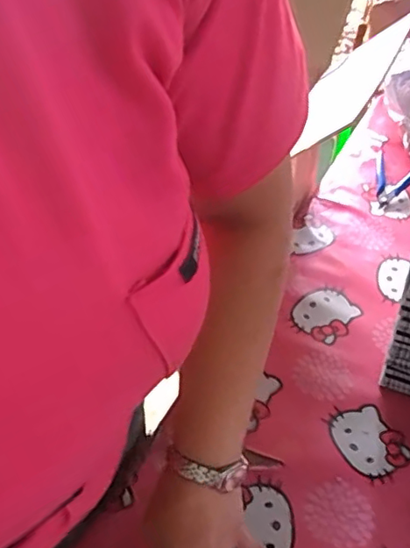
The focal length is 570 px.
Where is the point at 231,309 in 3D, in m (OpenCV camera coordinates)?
(0.022, 0.027, 0.409)

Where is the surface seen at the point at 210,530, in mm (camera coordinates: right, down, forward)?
(6, 212, 453)

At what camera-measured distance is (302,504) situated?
0.529 metres

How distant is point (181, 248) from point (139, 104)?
6.9cm

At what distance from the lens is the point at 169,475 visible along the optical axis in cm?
46.2

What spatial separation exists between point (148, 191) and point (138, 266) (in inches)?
1.26

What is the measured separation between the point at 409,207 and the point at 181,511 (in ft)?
1.812

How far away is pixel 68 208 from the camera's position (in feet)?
0.716

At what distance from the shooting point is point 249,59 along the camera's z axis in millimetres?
286

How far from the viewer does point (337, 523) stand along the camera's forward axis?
515 mm

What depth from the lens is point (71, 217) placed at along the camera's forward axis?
0.220 metres

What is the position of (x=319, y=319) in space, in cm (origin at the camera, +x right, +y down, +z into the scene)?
(14.2, 5.8, 67.4)

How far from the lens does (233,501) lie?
1.534ft

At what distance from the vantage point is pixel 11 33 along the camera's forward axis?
0.186 m

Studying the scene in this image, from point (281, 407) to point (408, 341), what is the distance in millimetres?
157

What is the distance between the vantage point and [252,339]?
41.8 centimetres
